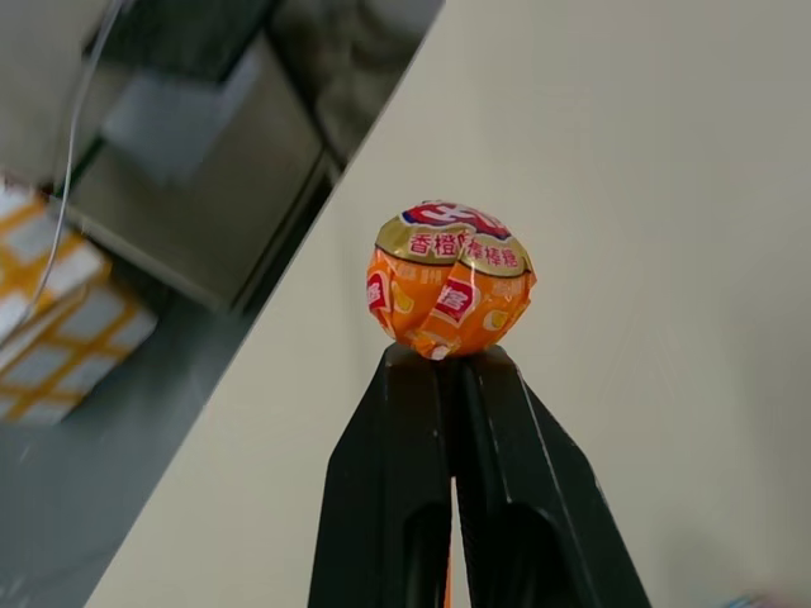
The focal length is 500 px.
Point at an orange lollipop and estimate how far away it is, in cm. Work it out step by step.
Location: (449, 278)
Edge pixels: (373, 257), (525, 308)
Size in pixels = √((525 - 373)² + (308 - 257)²) = 160 px
Real size ≈ 2.6 cm
Depth = focal length × real size / size in pixels = 500 × 2.6 / 160 = 8.1 cm
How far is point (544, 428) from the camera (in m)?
0.07
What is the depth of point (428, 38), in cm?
29.0
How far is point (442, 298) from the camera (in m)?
0.08
